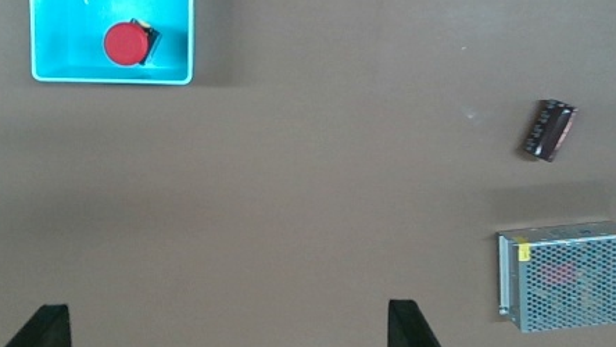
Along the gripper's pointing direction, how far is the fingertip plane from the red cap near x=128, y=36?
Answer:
About 31.9 centimetres
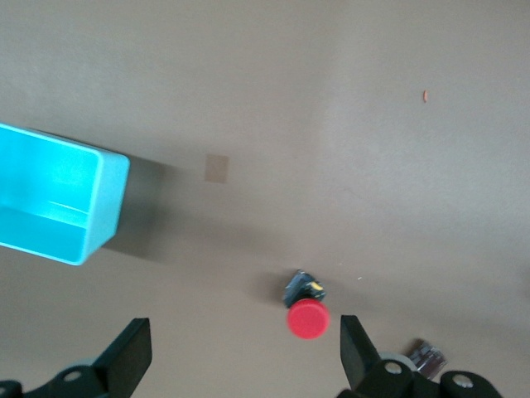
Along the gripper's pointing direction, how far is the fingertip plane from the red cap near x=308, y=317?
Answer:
About 12.4 centimetres
